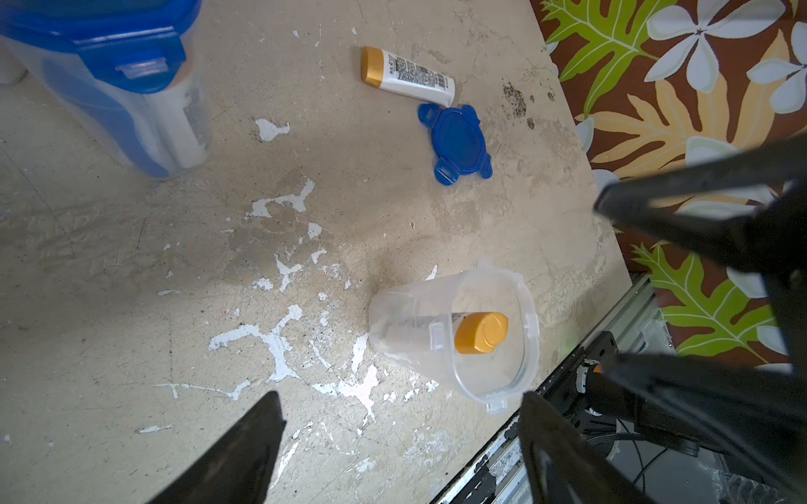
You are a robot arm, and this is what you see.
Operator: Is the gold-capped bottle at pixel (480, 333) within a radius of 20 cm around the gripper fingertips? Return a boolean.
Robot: True
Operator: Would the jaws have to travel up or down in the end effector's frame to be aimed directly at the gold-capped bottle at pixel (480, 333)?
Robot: Down
